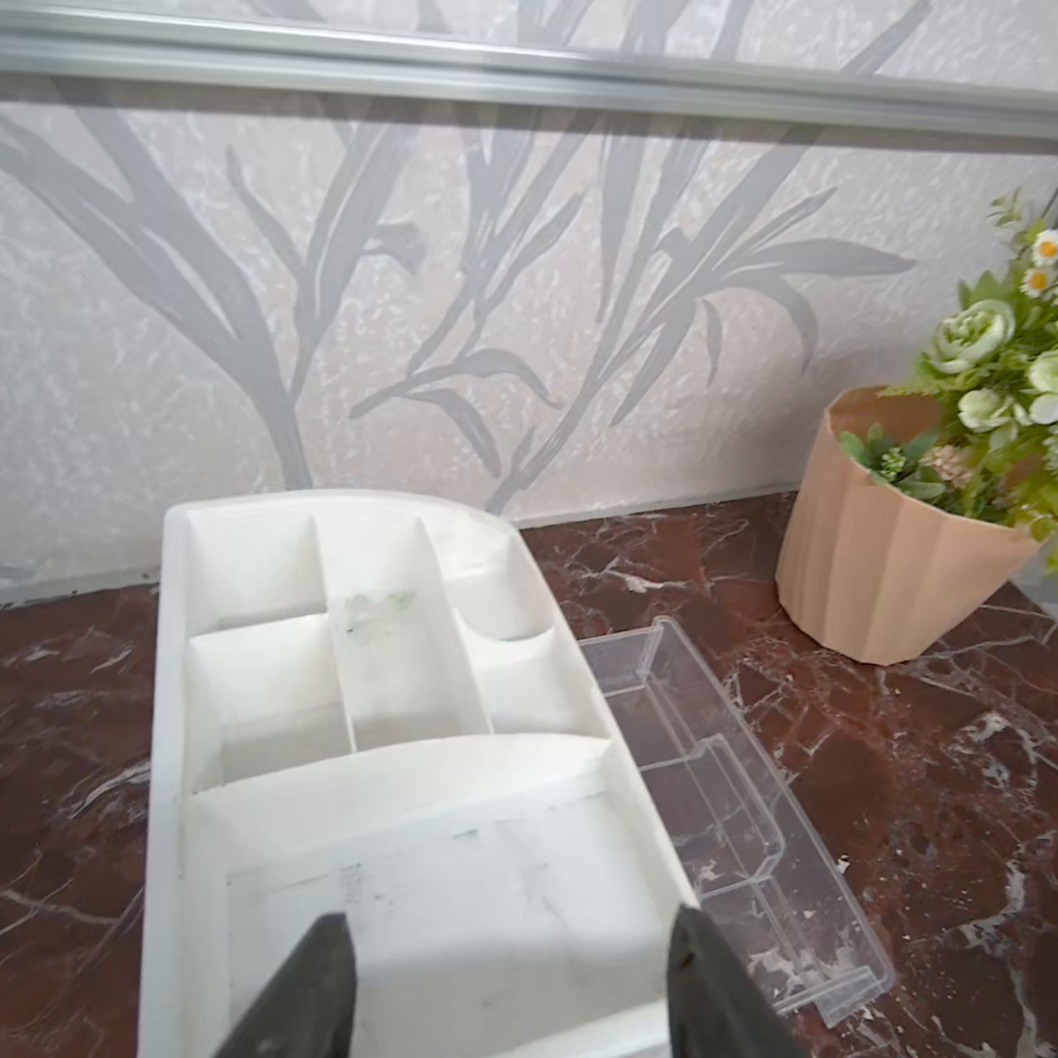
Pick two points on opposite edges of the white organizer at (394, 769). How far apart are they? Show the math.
Actual size ~ 17.8 cm
Edges: (150, 815), (669, 840)
Size in the image = sqrt((669 - 150)**2 + (840 - 815)**2) = 520 px
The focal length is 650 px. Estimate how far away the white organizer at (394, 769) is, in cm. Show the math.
Depth = focal length * actual size / size in the image = 650 * 17.8 / 520 = 22.2 cm
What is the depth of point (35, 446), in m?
0.538
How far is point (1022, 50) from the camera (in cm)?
58.6
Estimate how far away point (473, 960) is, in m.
0.231
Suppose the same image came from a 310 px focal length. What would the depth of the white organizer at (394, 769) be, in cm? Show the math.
Depth = focal length * actual size / size in the image = 310 * 17.8 / 520 = 10.6 cm
